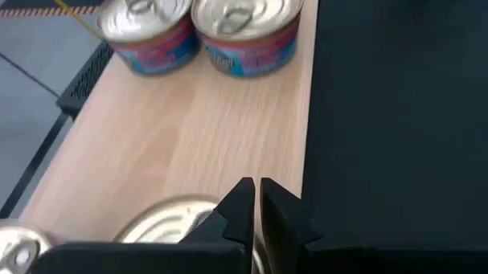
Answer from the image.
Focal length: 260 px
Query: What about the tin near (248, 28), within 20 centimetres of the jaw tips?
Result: Yes
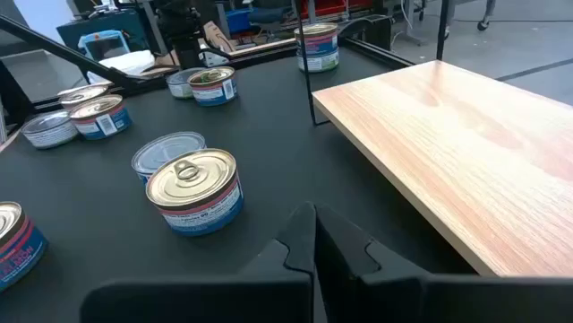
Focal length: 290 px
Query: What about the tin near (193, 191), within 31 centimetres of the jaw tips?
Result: Yes
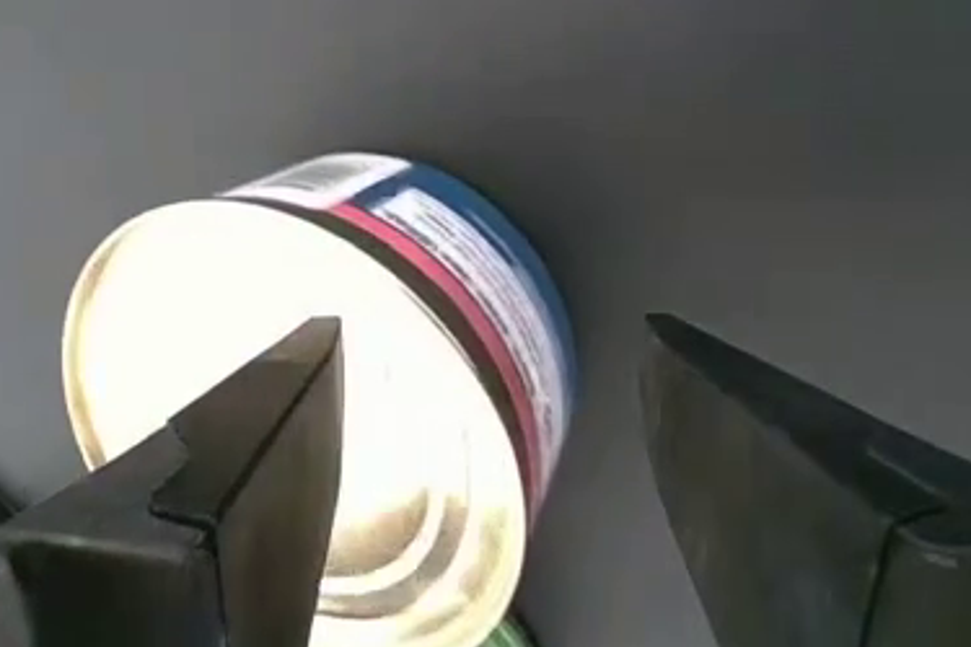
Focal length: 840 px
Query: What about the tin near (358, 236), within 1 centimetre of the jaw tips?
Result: No
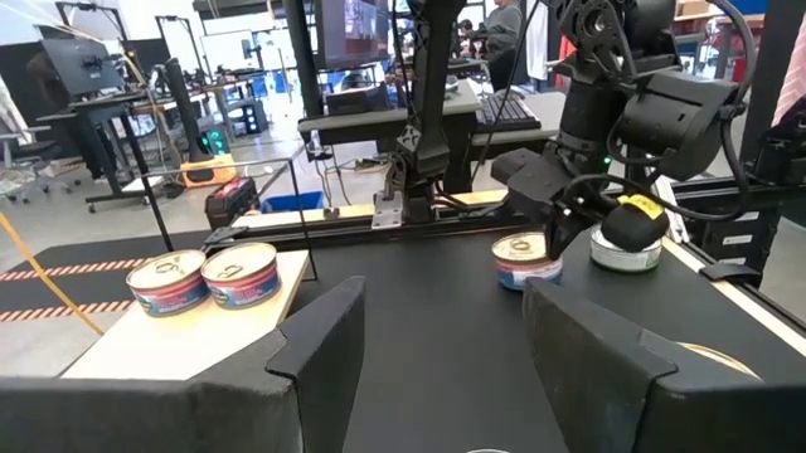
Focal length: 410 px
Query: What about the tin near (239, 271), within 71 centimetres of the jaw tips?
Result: Yes
